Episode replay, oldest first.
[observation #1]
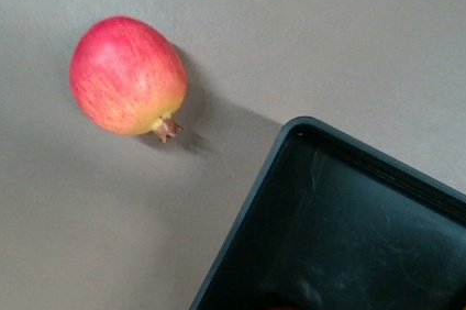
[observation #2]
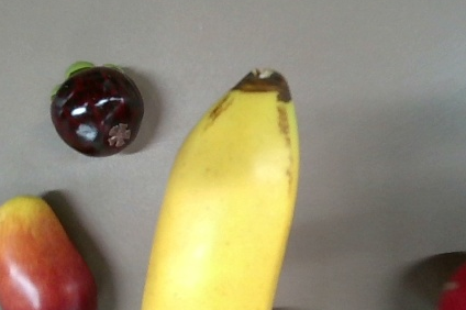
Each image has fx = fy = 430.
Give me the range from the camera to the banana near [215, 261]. About 4.2 in.
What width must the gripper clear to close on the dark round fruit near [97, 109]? About 2.3 in.
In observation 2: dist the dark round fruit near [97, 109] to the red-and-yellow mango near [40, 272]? About 4.7 in.
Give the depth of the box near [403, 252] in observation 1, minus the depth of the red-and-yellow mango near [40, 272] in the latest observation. 1.7 in.
